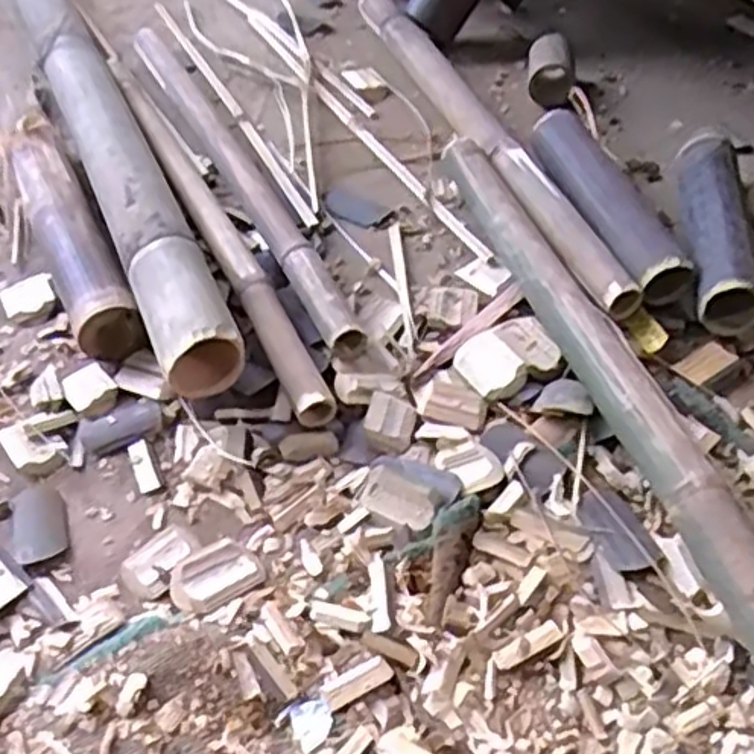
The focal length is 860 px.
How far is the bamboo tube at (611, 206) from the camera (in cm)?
86.6
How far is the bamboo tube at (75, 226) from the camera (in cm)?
86.6
